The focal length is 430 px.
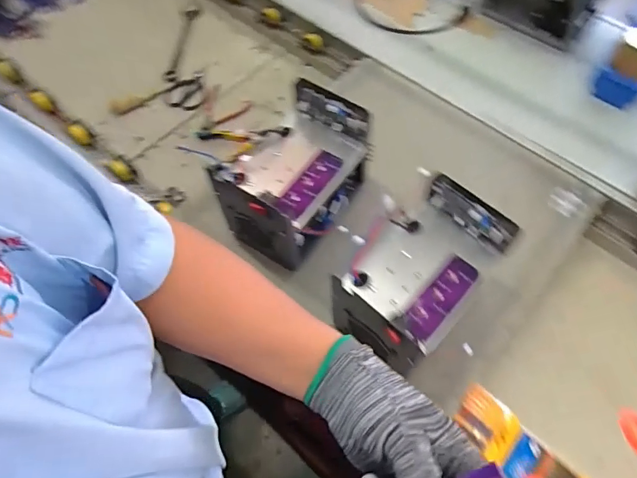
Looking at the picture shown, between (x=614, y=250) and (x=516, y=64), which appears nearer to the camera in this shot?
(x=614, y=250)

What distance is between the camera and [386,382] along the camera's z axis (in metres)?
0.321

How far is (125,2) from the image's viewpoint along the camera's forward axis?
4.419ft

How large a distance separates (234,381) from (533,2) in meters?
1.326

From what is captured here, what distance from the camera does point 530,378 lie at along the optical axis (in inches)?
30.08

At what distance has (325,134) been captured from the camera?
75.8cm

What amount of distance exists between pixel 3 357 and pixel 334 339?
214mm

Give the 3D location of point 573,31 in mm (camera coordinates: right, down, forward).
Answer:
(625, -510, 1024)

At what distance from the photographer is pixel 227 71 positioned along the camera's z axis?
3.898 feet

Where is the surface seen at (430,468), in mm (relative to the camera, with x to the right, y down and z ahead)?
(72, 148, 276)

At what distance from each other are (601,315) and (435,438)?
0.657 m

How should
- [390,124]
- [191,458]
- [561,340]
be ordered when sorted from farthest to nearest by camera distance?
[390,124]
[561,340]
[191,458]

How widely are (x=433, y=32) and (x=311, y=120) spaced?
52.0 cm

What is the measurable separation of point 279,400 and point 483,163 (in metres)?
0.915

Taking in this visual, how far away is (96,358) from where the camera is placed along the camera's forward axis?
26.1 centimetres

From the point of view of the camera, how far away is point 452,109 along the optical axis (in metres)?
0.918

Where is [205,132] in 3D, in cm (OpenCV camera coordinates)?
(-25.6, -24.2, 100.1)

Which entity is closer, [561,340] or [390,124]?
[561,340]

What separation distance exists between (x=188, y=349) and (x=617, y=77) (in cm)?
103.6

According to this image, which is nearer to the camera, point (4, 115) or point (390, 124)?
point (4, 115)

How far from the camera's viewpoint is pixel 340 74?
1.031 meters

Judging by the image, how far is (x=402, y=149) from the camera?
38.34 inches

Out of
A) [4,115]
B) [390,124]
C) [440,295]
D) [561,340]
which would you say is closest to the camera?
[4,115]
